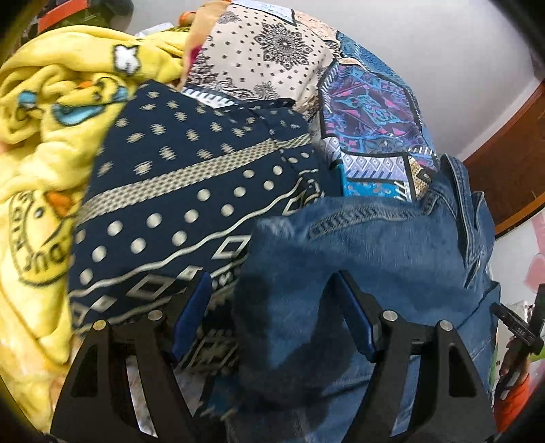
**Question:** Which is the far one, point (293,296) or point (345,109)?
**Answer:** point (345,109)

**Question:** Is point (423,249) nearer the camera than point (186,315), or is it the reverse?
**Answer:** point (186,315)

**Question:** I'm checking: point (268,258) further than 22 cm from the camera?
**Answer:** no

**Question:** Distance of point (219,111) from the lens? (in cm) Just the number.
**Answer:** 19.6

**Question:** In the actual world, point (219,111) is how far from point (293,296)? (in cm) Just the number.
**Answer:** 19.2

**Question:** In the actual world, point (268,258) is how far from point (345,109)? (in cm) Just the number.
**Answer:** 28.4

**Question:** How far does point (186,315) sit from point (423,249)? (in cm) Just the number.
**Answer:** 16.9

